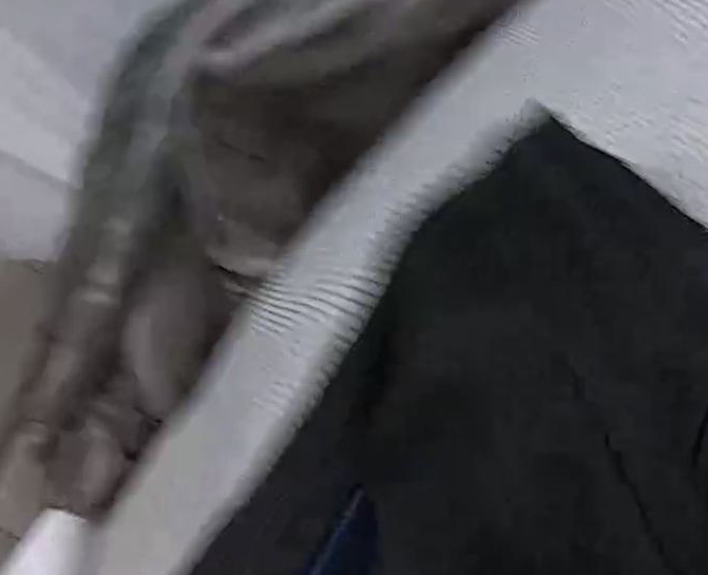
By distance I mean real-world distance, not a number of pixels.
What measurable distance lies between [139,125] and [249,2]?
0.633ft

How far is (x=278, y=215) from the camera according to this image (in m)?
0.799

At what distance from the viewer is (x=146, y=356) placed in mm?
840

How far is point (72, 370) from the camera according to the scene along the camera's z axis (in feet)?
2.804

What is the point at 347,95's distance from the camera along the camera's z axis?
2.448 ft

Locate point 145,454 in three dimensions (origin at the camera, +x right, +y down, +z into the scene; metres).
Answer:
(-0.330, 0.240, 0.929)

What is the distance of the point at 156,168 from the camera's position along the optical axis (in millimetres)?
730

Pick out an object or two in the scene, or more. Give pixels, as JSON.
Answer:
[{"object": "pants", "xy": [643, 430]}]

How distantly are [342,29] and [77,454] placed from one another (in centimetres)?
73.3

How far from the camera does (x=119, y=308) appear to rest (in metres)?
0.816

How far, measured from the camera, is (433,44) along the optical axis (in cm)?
68.9

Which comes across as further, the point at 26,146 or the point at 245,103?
the point at 26,146

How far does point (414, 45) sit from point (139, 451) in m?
0.693

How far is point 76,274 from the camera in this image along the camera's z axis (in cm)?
80.1

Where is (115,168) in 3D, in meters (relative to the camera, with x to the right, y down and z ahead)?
(-0.300, -0.143, 0.749)

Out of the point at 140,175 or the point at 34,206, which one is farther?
the point at 34,206

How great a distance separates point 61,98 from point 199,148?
146.7 cm
